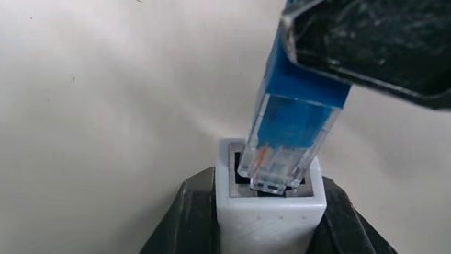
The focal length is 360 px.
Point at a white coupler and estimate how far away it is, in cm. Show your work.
Location: (268, 225)
Opposite edges: (217, 211), (325, 208)
Size in the image = √((325 - 217)² + (211 - 208)²) = 108 px
Physical size ≈ 2.1 cm
Distance = focal length · physical size / size in the image = 360 · 2.1 / 108 = 7.0 cm
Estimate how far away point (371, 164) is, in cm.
11.8
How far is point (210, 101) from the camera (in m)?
0.114
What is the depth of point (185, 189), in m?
0.080
